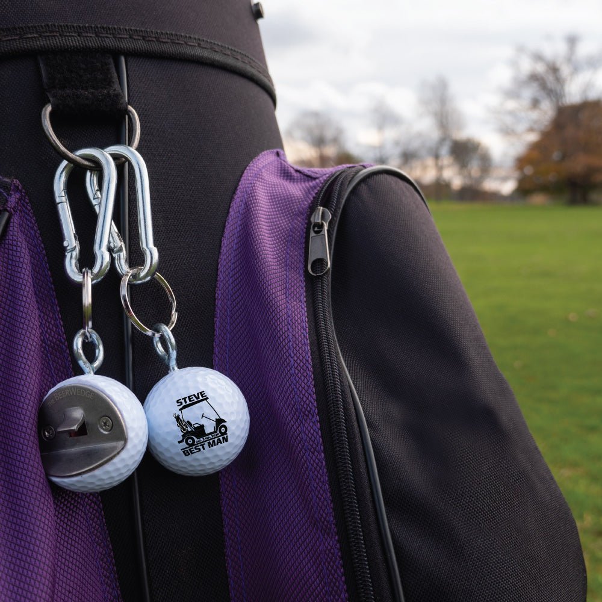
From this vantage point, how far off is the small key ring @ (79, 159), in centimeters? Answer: approximately 36.5 centimeters
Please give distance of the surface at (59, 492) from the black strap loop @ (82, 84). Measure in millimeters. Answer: approximately 167 millimeters
